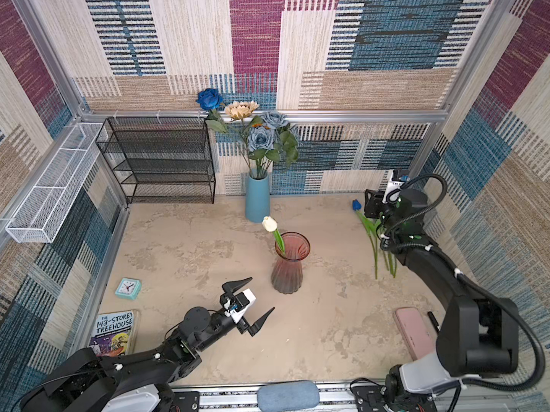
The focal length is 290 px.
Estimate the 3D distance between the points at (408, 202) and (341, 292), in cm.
40.7
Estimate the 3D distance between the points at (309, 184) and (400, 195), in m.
0.59
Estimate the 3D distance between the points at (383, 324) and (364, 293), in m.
0.11
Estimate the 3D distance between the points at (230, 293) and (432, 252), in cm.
45.8
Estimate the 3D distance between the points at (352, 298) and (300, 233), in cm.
30.8
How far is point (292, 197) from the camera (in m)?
1.27
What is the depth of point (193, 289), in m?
0.97
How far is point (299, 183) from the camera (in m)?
1.25
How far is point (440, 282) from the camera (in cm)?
53.9
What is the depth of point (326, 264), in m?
1.03
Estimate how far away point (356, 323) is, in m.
0.89
